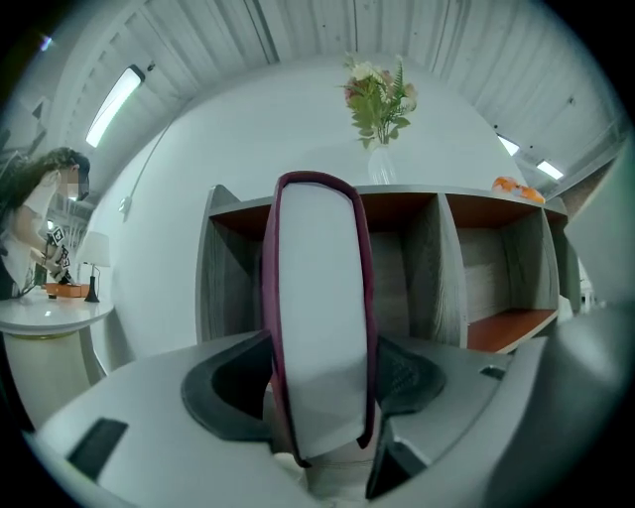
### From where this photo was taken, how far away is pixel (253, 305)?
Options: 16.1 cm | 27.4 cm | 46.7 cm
27.4 cm

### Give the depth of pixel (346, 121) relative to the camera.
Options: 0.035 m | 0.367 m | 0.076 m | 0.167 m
0.367 m

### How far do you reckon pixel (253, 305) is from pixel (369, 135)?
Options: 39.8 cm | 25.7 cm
39.8 cm

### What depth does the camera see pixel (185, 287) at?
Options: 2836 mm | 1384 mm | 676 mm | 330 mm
330 mm

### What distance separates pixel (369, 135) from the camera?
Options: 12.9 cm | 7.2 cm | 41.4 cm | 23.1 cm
23.1 cm

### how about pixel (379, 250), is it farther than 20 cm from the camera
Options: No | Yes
Yes

